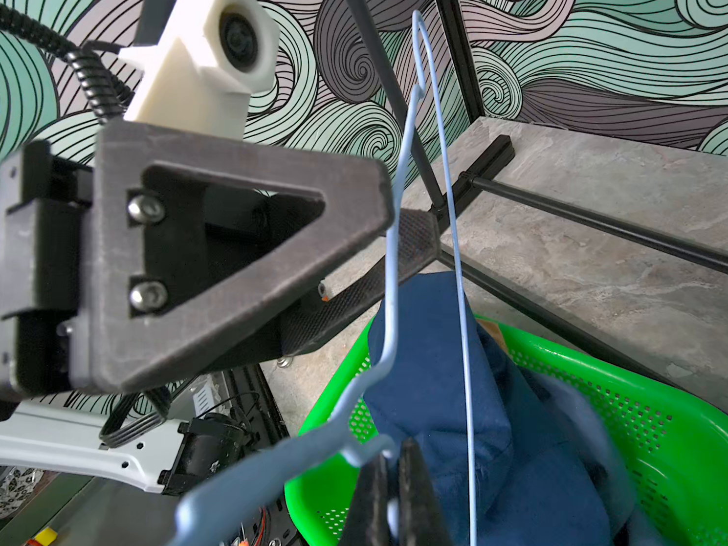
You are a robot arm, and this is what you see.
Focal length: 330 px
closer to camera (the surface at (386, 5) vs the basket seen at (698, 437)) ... the basket seen at (698, 437)
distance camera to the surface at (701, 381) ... 315 mm
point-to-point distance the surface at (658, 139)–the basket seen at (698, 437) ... 473 mm
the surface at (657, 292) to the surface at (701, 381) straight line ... 105 mm
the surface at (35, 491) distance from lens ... 625 mm
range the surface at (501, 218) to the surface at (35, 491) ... 926 mm
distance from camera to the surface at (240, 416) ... 570 mm
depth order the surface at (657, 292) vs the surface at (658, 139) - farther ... the surface at (658, 139)
